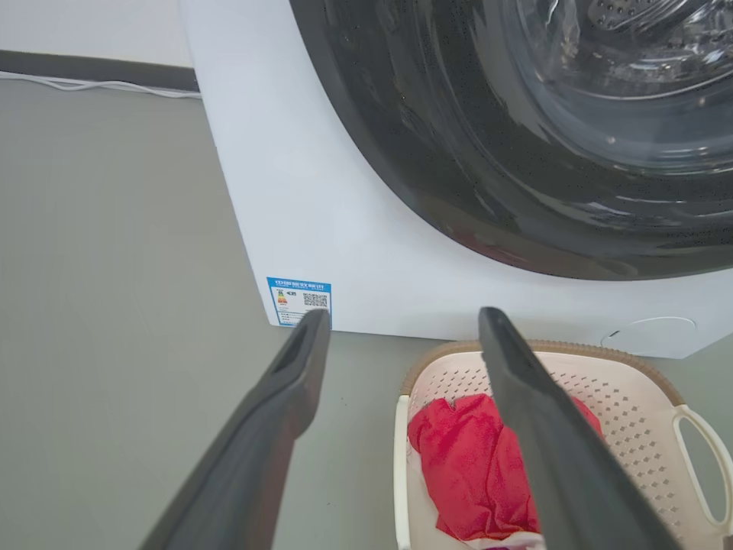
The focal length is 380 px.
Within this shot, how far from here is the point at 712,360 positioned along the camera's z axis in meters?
0.52

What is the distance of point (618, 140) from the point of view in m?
0.26

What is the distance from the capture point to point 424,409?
0.45 meters

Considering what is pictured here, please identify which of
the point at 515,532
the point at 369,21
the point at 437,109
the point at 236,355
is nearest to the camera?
the point at 369,21

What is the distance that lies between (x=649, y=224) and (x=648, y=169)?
45 mm

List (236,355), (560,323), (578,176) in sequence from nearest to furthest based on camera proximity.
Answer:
(578,176) < (560,323) < (236,355)

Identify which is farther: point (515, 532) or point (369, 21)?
point (515, 532)

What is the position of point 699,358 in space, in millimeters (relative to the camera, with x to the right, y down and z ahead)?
(518, 132, 519)

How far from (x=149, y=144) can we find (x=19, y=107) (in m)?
0.29

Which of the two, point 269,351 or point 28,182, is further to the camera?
point 28,182

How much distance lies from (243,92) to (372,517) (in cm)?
42.4

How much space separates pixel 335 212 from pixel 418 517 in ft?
1.09

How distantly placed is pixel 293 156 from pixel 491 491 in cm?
38.3

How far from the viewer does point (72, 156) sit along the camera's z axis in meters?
0.69

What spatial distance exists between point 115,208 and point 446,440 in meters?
0.61

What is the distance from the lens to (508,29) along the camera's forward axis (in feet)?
0.69

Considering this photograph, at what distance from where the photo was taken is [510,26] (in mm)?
209

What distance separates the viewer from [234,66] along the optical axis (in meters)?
0.24

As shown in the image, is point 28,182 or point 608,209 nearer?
point 608,209

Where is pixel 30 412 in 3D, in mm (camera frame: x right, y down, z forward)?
(-387, 158, 460)

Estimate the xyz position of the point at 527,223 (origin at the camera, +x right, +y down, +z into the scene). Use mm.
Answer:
(127, -41, 281)

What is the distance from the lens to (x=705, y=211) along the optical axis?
10.23 inches

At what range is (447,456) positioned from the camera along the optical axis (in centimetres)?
41.7
